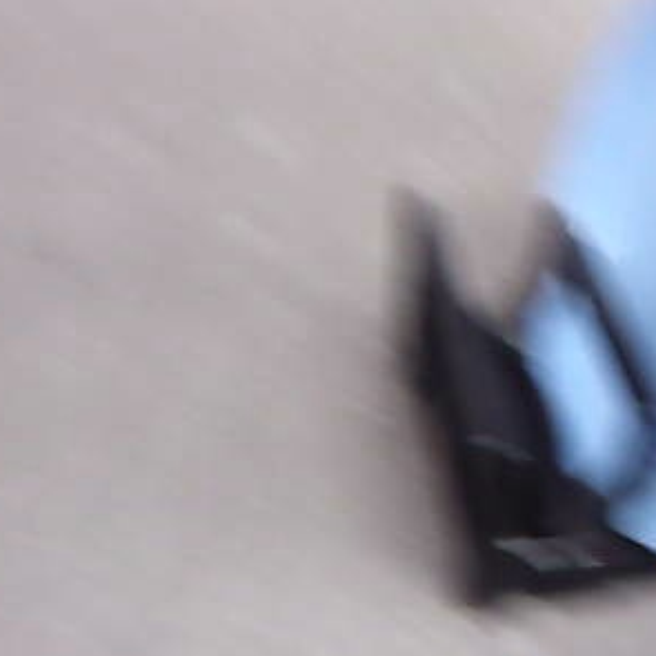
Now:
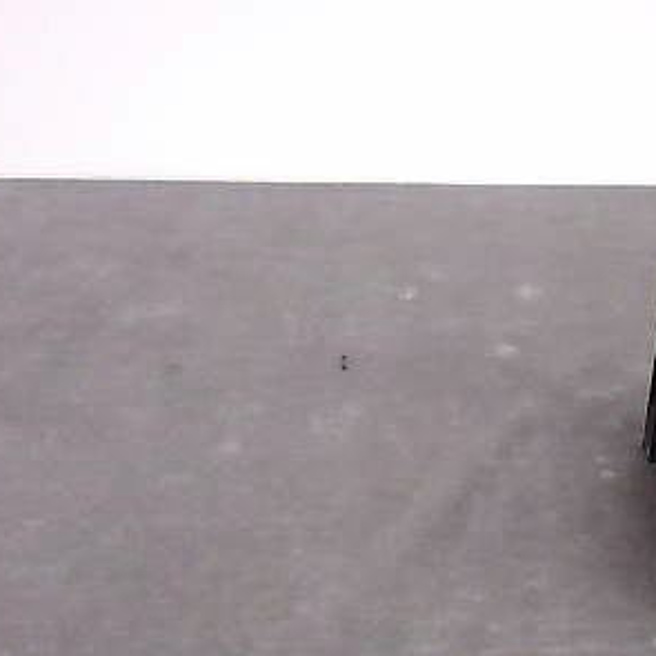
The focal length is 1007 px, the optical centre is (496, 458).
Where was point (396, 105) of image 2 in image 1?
out of view
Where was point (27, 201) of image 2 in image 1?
out of view
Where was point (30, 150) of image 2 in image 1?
out of view
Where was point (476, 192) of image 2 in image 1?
out of view
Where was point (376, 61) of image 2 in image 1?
out of view
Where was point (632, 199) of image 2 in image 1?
out of view
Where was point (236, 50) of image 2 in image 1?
out of view
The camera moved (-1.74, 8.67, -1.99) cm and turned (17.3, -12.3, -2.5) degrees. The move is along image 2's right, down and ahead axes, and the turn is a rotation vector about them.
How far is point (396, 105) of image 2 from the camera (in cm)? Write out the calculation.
In image 1: out of view, so can't triangulate
Depth by eye ≈ 67.9 cm
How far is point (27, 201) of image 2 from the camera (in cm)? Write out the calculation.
In image 1: out of view, so can't triangulate
Depth by eye ≈ 65.5 cm
